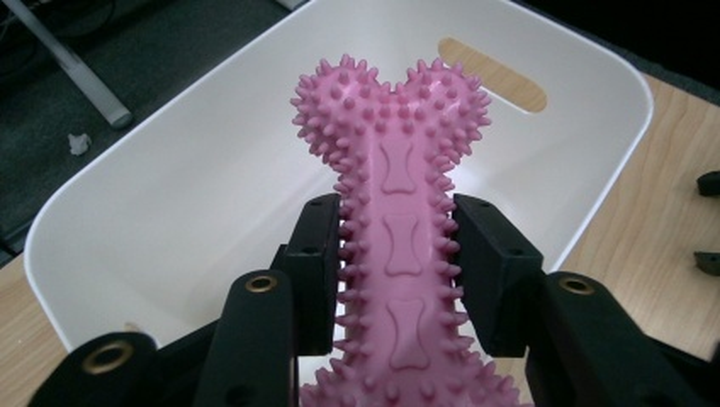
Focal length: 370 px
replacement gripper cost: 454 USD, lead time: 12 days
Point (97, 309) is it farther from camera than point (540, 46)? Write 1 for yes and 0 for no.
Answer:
0
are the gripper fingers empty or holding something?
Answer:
Holding something
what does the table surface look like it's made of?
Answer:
Light wood or wood laminate
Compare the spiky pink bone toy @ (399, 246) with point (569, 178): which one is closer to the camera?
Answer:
The spiky pink bone toy @ (399, 246)
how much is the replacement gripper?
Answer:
454 USD
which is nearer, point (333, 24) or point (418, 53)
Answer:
Point (333, 24)
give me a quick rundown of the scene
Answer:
A black two-finger gripper is holding a pink, spiky bone-shaped toy over a white plastic tub. The tub sits on a light wood-look table and has a handle cutout in its side. Dark carpet and a pale metal leg are visible at the upper left.
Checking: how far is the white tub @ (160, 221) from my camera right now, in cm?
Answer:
21.8cm
